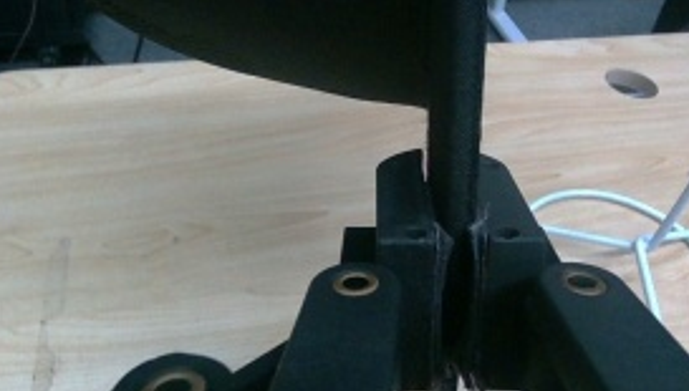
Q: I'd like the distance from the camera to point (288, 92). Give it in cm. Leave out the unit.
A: 44.0
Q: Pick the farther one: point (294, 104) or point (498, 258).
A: point (294, 104)
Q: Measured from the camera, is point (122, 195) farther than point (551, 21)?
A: nope
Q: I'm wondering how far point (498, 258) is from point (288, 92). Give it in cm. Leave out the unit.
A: 37.8
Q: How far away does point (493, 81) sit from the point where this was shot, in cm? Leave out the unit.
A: 47.0
